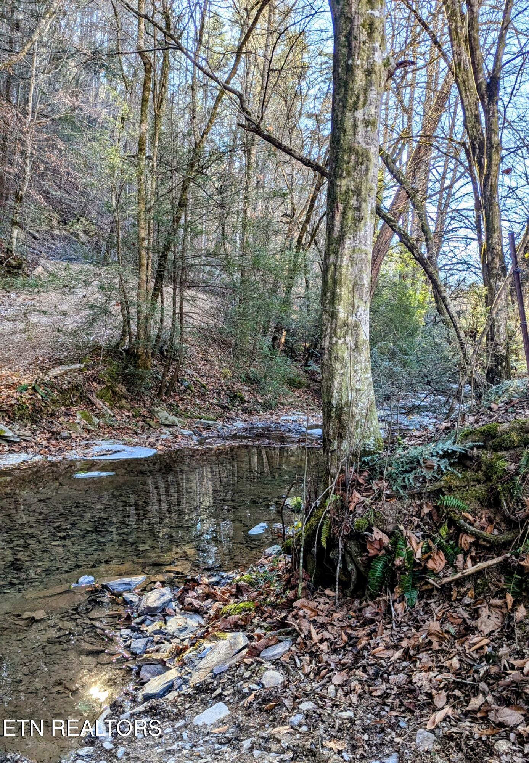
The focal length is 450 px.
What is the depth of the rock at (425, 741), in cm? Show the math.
Edge pixels: (423, 728), (423, 751)
Actual size: about 9.8 cm
Size in the image = 751 - 728 = 23 px
Distance from the camera = focal length * actual size / size in the image = 450 * 9.8 / 23 = 191.7 cm
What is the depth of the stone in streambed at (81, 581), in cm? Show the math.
Edge pixels: (71, 584), (95, 582)
Actual size: about 23.8 cm
Size in the image = sqrt((95 - 71)^2 + (584 - 582)^2) = 24 px
Distance from the camera = focal length * actual size / size in the image = 450 * 23.8 / 24 = 446.2 cm
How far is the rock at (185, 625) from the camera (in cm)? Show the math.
Edge pixels: (167, 630), (203, 619)
Actual size: about 31.7 cm
Size in the image = sqrt((203 - 167)^2 + (630 - 619)^2) = 38 px
Distance from the camera = focal length * actual size / size in the image = 450 * 31.7 / 38 = 375.4 cm
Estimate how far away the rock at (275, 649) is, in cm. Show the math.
Edge pixels: (259, 656), (292, 642)
Actual size: about 22.9 cm
Size in the image = sqrt((292 - 259)^2 + (656 - 642)^2) = 36 px
Distance from the camera = focal length * actual size / size in the image = 450 * 22.9 / 36 = 286.2 cm
